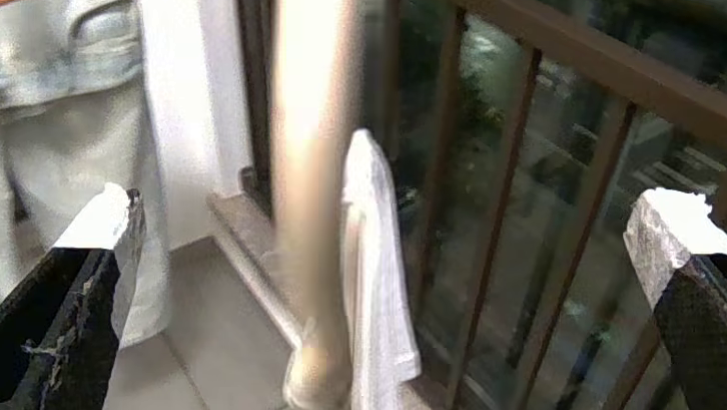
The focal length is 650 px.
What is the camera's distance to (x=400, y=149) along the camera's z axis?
1083 millimetres

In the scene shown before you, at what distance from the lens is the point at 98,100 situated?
94.8cm

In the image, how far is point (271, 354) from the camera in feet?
5.318

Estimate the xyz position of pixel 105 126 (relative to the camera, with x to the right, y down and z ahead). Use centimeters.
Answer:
(-38.9, -11.8, 97.2)

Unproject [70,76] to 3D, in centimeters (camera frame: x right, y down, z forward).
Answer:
(-40.2, -17.6, 88.2)

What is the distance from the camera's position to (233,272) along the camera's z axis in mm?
1825

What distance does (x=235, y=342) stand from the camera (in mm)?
1655

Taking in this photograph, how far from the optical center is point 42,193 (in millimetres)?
1002

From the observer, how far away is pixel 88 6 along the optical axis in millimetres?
858

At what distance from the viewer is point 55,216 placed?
1020mm

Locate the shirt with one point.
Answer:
[375, 319]
